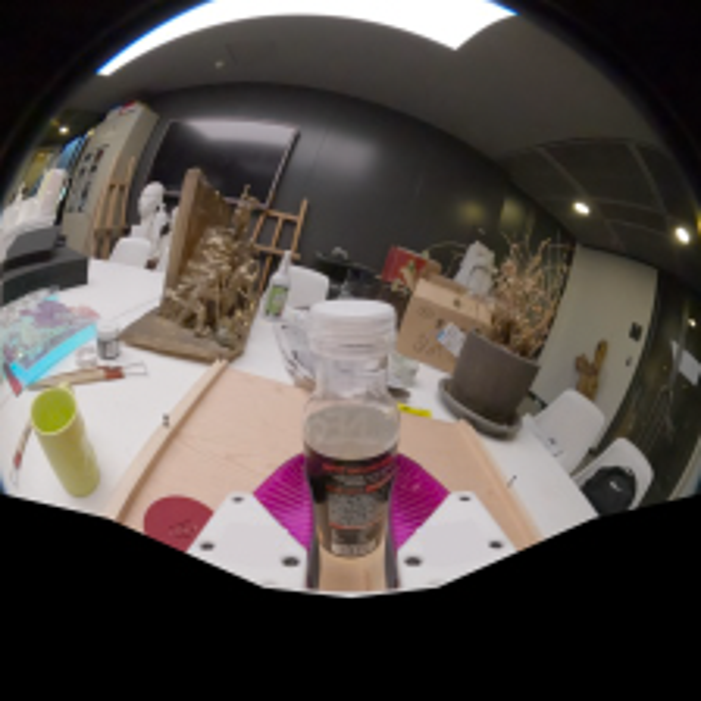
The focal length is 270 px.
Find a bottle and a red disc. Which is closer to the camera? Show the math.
Bottle: at (352, 420), depth ≈ 10.2 cm
Red disc: at (176, 521), depth ≈ 18.7 cm
Compare the depths: 10.2 < 18.7
Closer: bottle
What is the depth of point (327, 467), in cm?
10.6
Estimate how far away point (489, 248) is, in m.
2.589
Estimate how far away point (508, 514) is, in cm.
33.2
